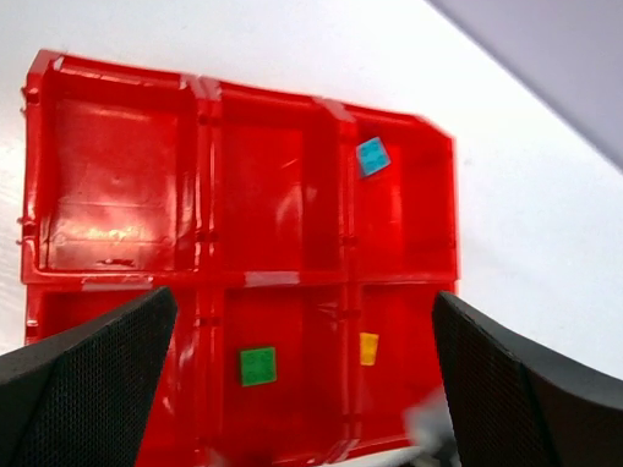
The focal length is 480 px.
left/right shift for the teal brick @ x=372, y=157: right 5.6 centimetres
